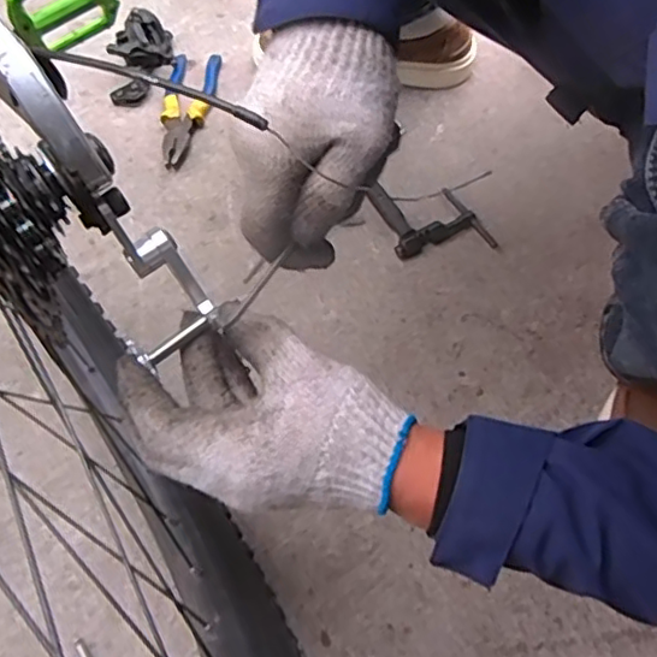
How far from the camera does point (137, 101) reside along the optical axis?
841mm

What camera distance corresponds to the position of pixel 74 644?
0.558m

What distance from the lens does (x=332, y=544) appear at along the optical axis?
0.581 meters

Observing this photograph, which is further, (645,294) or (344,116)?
(344,116)

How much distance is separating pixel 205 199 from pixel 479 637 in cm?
50.2

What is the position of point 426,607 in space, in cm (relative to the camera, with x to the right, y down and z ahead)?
(7.5, 20.8, 56.0)

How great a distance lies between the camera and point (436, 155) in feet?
2.540

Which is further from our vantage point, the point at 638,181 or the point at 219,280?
the point at 219,280

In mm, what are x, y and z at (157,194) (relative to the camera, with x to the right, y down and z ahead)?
(-195, -156, 772)

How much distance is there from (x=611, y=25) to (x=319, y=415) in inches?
9.21

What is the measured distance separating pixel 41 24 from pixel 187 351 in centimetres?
41.3

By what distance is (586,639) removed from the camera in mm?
549

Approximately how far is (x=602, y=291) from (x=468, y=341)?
0.149 m

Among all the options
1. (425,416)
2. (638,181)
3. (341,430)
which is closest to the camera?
(638,181)

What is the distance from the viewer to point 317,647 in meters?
0.554

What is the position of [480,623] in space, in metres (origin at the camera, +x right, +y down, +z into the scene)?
(0.115, 0.218, 0.555)

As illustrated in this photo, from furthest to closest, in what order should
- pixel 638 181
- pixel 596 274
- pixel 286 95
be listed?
1. pixel 596 274
2. pixel 286 95
3. pixel 638 181

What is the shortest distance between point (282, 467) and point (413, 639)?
0.856 feet

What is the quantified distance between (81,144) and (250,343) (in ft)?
0.464

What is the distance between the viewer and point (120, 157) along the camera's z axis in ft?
2.668

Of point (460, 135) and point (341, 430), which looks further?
point (460, 135)

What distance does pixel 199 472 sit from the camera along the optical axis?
373 mm

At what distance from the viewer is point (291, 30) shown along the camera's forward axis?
0.337 m
